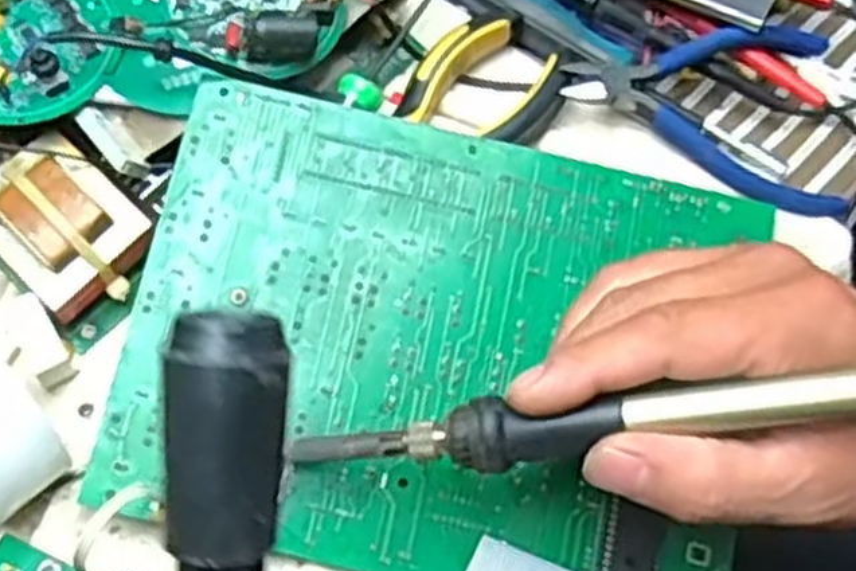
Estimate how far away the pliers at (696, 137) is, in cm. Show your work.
Edge pixels: (561, 96), (849, 203)
True span parallel to the image plane ≈ 12.3 cm
Span in pixels = sqrt((849 - 561)^2 + (203 - 96)^2) = 307 px
Focal length ≈ 1040 px
Distance = focal length * true span / span in pixels = 1040 * 12.3 / 307 = 41.7 cm
